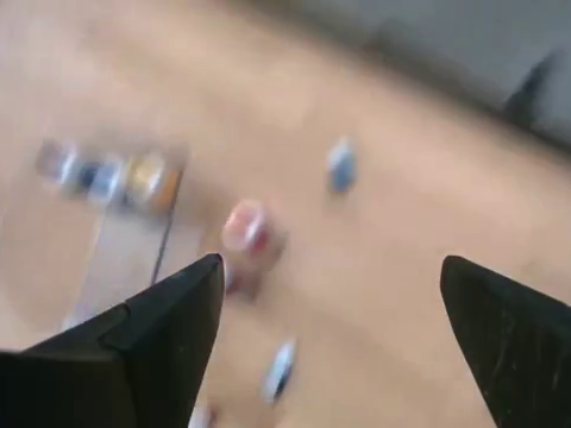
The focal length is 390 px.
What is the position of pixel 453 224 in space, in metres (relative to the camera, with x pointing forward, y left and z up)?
(0.364, -0.164, -0.010)

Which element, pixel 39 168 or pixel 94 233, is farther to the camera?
pixel 39 168

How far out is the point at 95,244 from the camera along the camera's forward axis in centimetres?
43.8

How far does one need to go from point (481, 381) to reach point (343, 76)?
388 millimetres

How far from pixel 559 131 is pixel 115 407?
434mm

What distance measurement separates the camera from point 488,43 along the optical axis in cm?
39.9

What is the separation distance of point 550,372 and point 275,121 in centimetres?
39.0

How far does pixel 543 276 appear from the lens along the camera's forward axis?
338 millimetres

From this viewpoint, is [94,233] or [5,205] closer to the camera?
[94,233]

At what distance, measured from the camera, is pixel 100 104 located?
0.48 metres

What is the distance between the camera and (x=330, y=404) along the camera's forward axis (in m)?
0.35

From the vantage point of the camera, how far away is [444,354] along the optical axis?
1.116ft

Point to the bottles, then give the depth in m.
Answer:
(245, 228), 0.325 m

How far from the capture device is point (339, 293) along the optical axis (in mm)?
372

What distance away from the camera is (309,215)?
15.59 inches

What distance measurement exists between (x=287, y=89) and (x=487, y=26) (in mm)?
229

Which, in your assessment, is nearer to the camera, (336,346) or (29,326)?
(336,346)

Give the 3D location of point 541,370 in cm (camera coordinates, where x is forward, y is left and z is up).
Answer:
(6.8, -4.7, -2.9)
